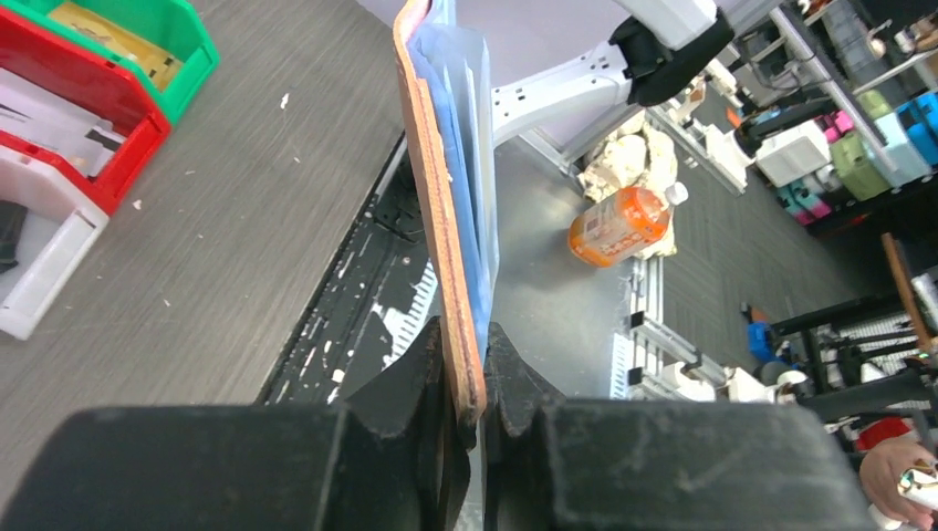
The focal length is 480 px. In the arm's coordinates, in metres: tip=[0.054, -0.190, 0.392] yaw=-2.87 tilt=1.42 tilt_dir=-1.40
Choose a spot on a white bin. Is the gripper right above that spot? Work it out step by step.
White bin: at (66, 221)
Where the gripper would land: (227, 463)
Offset right in the image ~ -0.172 m
Offset up in the image ~ 0.166 m
Image right, in the arm's axes = (cos(yaw), sin(yaw)) = (cos(-2.87), sin(-2.87)) = (-0.963, -0.268)
Image up, in the arm's axes = (-sin(yaw), cos(yaw)) = (0.268, -0.963)
Move = offset right * image right + offset up * image up = -0.172 * (-0.963, -0.268) + 0.166 * (0.268, -0.963) = (0.210, -0.114) m
New position = tip + move = (0.054, -0.190) + (0.210, -0.114) = (0.264, -0.304) m
Length of the move = sqrt(0.210**2 + (-0.114)**2) = 0.239 m
Lined up (within 0.02 m)? 0.239 >= 0.02, so no
